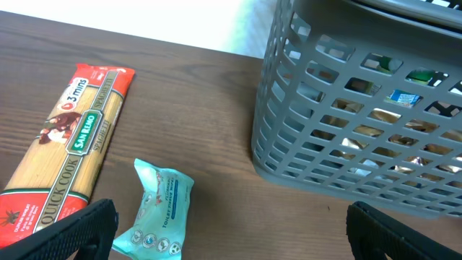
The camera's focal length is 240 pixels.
where's the teal tissue packet relative to the fingertips? xyz in cm, axes x right, y down, z forward
(-8.1, 7.9, 14.1)
With axes x right, y down, z forward, give the vector in cm that goes from the camera to the spaghetti pack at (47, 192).
(-20.3, 6.8, 25.4)
